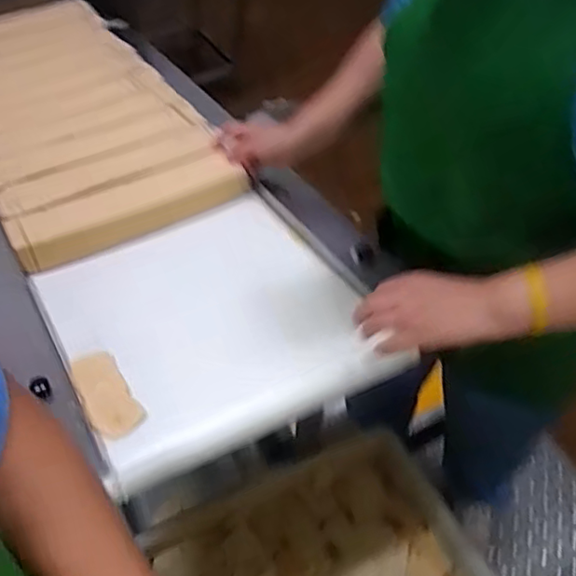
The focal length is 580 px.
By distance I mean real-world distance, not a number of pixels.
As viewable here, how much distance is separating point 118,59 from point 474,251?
0.79 meters

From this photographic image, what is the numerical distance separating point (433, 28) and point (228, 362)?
521mm

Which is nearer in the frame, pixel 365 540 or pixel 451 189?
pixel 451 189

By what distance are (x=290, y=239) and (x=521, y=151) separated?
0.33 meters

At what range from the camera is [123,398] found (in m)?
0.65

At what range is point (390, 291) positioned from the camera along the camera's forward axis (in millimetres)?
649

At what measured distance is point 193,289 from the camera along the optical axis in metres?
0.90

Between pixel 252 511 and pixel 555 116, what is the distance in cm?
80.3

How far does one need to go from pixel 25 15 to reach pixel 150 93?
52.4 cm

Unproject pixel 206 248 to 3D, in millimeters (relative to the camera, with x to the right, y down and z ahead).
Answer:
(-129, -60, 894)

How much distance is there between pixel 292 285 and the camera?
892mm

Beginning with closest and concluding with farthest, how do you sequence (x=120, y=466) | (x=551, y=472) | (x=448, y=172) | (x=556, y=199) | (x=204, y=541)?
(x=120, y=466), (x=556, y=199), (x=448, y=172), (x=204, y=541), (x=551, y=472)

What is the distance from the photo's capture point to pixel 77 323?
850 millimetres

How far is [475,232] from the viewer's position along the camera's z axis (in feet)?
2.51

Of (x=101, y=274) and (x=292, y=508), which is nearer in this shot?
(x=101, y=274)

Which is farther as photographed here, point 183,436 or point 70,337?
point 70,337

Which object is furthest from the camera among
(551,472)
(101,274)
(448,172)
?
(551,472)

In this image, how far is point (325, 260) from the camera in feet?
2.89

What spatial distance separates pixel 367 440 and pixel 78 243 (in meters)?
0.69

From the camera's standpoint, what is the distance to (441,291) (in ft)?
2.07

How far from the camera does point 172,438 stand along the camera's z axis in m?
0.65

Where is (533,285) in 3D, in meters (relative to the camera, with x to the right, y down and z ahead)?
(0.231, 0.000, 0.594)

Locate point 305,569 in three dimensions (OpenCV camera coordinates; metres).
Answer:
(0.030, 0.512, 1.035)
